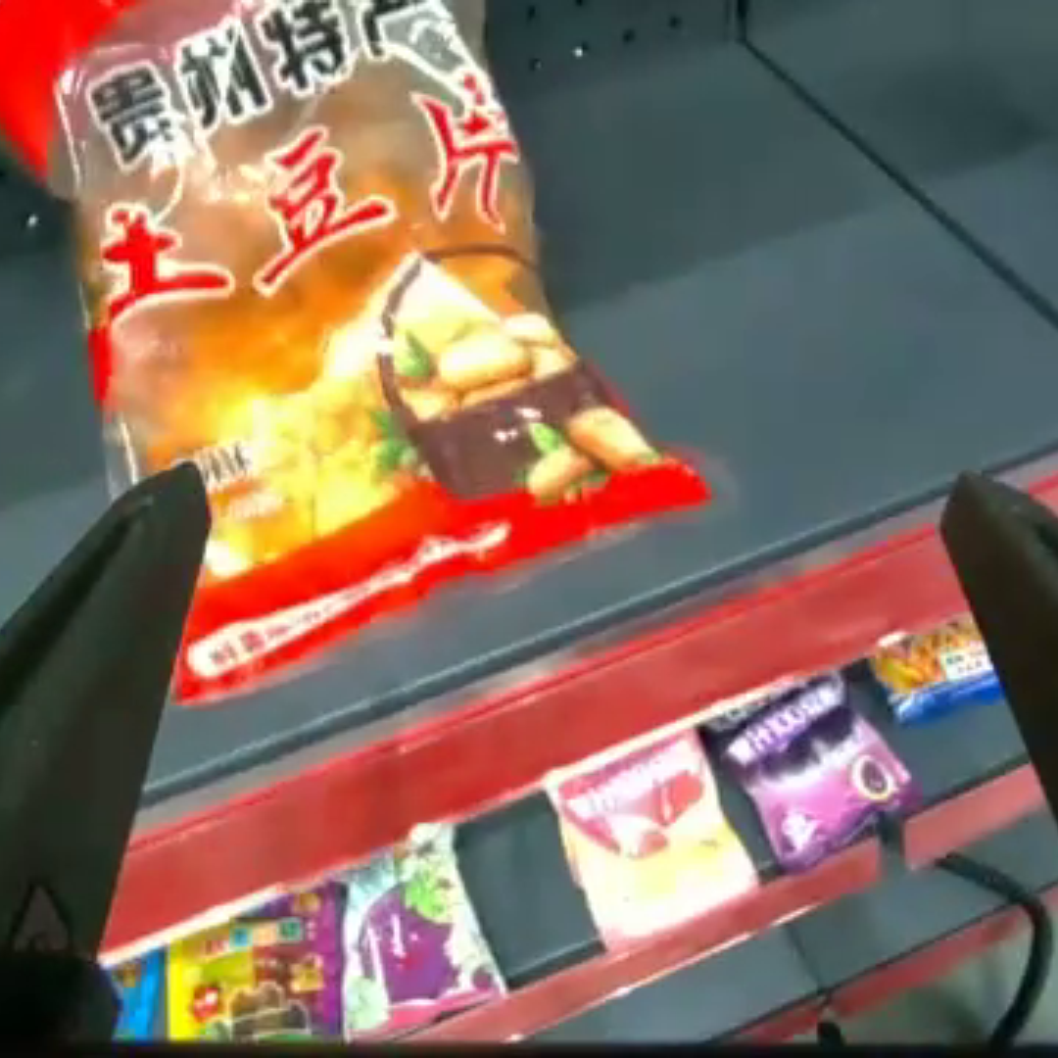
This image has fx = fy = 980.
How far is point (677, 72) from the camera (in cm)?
47.6
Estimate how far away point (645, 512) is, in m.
0.318
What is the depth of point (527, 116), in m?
0.469
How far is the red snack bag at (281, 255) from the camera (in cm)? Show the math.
Physical span ≈ 14.3 cm
Edge pixels: (92, 334), (519, 158)
Span in the image = √((519 - 92)² + (334 - 158)²) = 462 px
Distance from the camera = focal length · physical span / span in the image = 980 · 14.3 / 462 = 30.3 cm
